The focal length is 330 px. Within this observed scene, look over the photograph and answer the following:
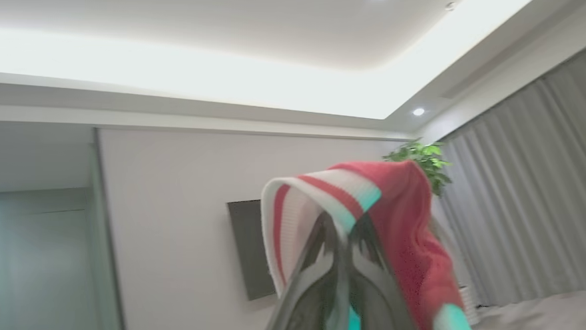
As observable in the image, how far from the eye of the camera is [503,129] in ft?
10.77

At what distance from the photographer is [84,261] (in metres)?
2.70

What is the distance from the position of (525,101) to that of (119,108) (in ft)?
11.99

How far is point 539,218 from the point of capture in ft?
9.66

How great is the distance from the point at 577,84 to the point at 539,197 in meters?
1.12

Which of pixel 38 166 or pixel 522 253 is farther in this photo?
pixel 522 253

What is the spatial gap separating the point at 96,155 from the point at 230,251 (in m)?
1.08

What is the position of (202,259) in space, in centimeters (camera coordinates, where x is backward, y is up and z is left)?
(-230.2, -64.6, 61.1)

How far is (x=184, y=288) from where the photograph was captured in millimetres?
2172

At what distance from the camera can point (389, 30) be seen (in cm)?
277.1

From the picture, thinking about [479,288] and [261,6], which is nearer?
[261,6]

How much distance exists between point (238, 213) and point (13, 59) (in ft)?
5.22

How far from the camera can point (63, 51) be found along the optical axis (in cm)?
220.2

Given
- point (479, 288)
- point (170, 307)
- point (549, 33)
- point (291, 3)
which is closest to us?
point (170, 307)

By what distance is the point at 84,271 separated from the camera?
2.67 meters

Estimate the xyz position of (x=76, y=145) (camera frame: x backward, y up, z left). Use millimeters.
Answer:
(-2525, 127, 1508)

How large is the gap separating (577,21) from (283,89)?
2.78 m

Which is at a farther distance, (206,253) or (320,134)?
(320,134)

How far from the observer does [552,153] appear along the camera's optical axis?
2.88 m

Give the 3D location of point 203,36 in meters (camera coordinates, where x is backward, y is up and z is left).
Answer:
(-2.361, 0.849, 0.584)

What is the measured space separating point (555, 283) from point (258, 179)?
3033mm

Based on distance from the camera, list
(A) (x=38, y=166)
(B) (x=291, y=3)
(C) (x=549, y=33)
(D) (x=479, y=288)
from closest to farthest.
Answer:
(B) (x=291, y=3)
(A) (x=38, y=166)
(C) (x=549, y=33)
(D) (x=479, y=288)

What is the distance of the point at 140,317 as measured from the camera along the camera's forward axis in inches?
79.22
